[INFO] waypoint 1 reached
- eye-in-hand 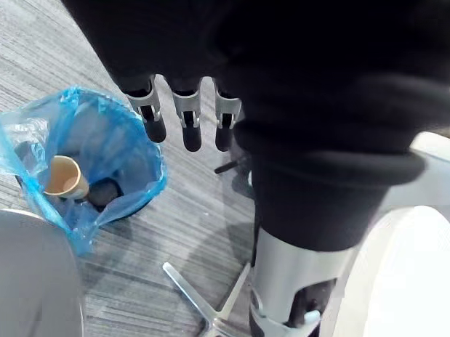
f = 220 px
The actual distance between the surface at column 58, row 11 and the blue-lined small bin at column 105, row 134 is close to 439 mm.
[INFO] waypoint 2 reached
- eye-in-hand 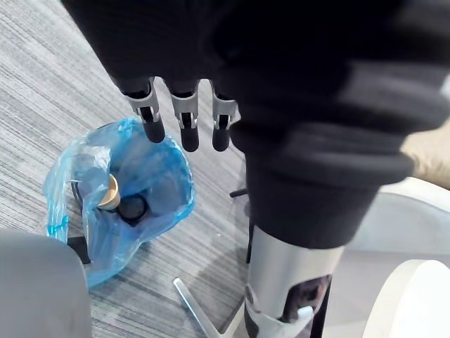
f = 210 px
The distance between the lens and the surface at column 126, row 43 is 66 mm.
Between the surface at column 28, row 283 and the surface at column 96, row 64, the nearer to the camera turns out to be the surface at column 28, row 283.
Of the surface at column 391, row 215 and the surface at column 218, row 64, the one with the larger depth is the surface at column 391, row 215.
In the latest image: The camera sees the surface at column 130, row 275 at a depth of 575 mm.
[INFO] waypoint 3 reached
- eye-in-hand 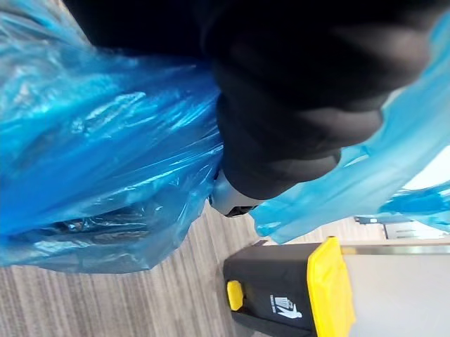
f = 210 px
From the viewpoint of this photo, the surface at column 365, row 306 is 912 mm away.
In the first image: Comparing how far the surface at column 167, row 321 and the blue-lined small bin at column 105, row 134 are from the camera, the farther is the surface at column 167, row 321.
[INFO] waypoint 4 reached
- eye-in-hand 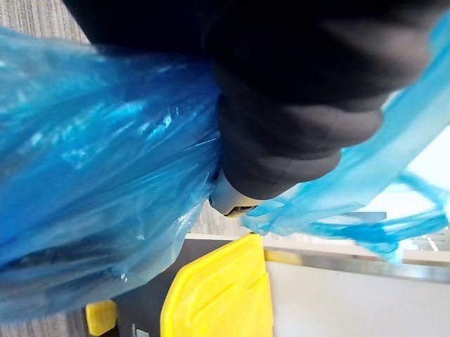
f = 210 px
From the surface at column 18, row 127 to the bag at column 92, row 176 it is 26 mm.
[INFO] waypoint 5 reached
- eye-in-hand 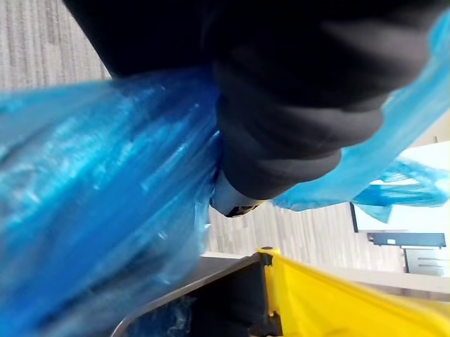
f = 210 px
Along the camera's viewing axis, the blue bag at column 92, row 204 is 95 mm out.
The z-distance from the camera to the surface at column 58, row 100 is 96 mm.
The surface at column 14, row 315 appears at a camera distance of 103 mm.
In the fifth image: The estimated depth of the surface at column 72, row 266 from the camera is 107 mm.
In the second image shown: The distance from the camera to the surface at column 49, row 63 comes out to 563 mm.
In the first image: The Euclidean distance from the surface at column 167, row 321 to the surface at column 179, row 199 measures 344 mm.
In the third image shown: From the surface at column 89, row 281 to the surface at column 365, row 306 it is 1054 mm.
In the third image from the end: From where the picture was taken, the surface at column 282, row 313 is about 800 mm away.
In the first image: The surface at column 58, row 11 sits 640 mm from the camera.
